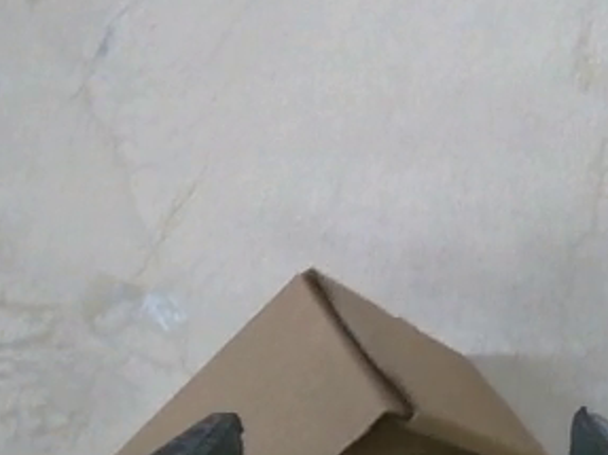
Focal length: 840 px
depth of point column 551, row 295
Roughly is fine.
27 cm
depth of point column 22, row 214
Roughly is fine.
40 cm
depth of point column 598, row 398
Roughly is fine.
25 cm
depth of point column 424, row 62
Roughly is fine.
32 cm
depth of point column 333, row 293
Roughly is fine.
21 cm
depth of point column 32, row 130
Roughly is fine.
41 cm
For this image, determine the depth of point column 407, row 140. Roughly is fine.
31 cm
